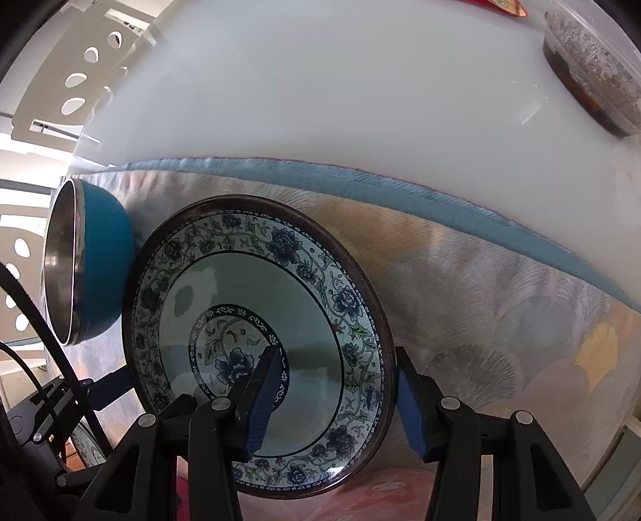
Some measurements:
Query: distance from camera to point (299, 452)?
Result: 4.2 in
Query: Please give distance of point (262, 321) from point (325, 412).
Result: 2.1 in
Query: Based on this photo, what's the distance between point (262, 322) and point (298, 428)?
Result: 2.3 in
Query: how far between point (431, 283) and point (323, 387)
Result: 2.8 in
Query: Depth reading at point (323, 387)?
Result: 4.4 in
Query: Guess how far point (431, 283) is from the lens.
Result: 4.4 in
